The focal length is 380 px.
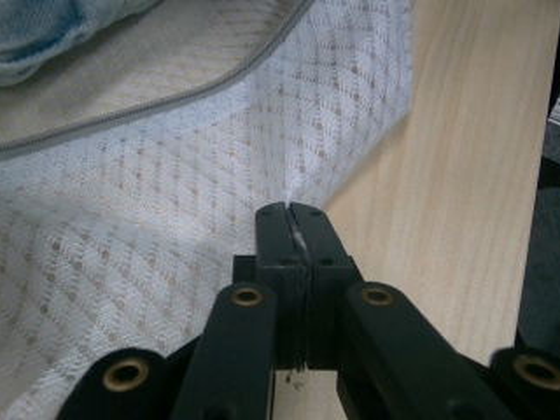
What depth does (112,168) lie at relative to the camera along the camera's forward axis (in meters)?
0.111

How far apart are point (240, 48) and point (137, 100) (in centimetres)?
4.5

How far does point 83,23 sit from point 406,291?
0.476 feet

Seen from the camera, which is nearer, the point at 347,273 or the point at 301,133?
the point at 347,273

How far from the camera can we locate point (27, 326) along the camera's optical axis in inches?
3.30

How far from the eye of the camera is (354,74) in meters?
0.128

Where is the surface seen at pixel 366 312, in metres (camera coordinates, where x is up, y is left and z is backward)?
(-0.017, -0.015, -0.065)

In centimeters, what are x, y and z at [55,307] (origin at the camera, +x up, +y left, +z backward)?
(-2.3, 5.3, -8.6)

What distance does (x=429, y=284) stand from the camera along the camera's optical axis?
0.404 feet

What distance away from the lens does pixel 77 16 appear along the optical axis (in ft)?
0.436

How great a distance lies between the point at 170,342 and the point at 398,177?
3.68 inches

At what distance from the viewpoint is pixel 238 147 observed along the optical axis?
0.115 metres

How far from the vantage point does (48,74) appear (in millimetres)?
131

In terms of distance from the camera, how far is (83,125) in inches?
5.06

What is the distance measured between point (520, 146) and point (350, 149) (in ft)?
0.247

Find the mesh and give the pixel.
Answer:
(149, 202)

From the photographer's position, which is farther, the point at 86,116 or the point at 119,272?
the point at 86,116

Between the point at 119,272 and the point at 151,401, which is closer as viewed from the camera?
the point at 151,401
